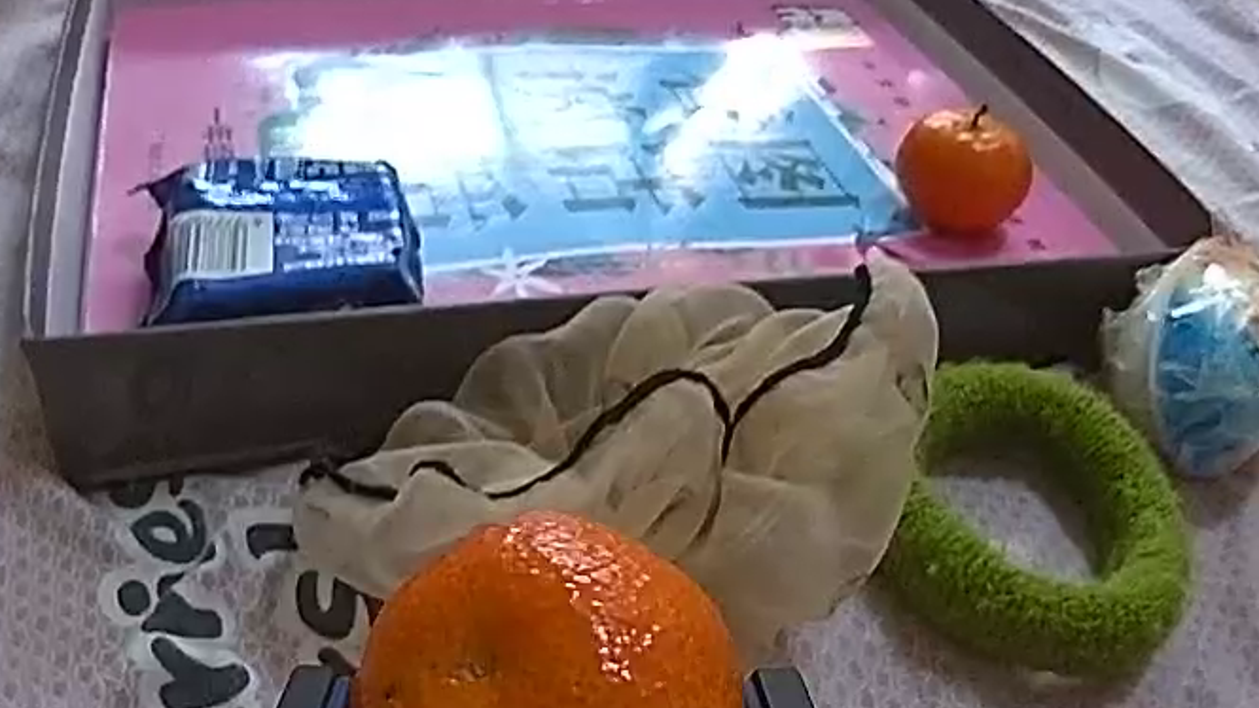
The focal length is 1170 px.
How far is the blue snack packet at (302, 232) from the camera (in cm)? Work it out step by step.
Actual size ≈ 5.7 cm
Edges: (152, 243), (415, 225)
Size in the image = √((415 − 152)² + (243 − 225)²) = 264 px
Distance = focal length × actual size / size in the image = 1170 × 5.7 / 264 = 25.3 cm
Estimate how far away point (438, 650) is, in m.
0.107
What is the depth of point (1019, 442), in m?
0.240
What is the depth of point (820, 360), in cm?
17.9
